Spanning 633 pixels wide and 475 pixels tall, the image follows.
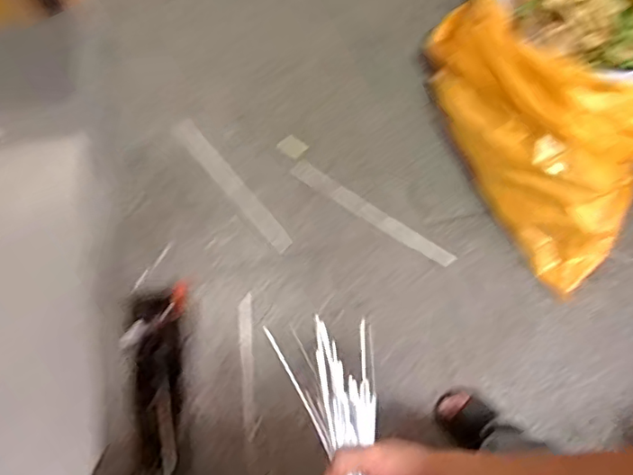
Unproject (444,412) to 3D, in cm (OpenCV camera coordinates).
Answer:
(29.5, 40.0, 131.3)

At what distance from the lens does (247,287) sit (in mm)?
1474

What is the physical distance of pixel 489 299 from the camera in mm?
1412

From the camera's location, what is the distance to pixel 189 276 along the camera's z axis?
1508 mm

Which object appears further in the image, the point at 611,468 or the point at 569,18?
the point at 569,18

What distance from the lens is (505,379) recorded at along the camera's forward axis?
136.2 centimetres

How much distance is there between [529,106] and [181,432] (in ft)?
3.506

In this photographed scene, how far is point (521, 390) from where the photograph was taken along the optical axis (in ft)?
4.442

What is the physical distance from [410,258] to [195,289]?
551 mm

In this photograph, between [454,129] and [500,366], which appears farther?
[454,129]

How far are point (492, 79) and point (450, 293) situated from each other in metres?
0.536

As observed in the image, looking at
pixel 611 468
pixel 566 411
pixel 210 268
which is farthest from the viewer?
pixel 210 268

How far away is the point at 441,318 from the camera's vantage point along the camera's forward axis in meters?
1.405

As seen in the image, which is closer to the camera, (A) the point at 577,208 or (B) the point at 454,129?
(A) the point at 577,208

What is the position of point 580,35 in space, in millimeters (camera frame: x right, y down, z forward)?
(696, -534, 1442)

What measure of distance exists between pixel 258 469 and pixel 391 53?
4.218ft

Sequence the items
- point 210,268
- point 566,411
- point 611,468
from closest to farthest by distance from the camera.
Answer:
point 611,468 → point 566,411 → point 210,268

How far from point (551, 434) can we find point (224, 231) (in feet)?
3.137

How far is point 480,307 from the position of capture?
1408mm

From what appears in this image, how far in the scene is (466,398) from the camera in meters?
1.298

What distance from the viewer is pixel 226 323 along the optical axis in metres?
1.432

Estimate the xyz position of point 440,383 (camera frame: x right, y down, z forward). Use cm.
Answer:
(29.8, 34.8, 136.6)

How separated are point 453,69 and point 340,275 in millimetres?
607
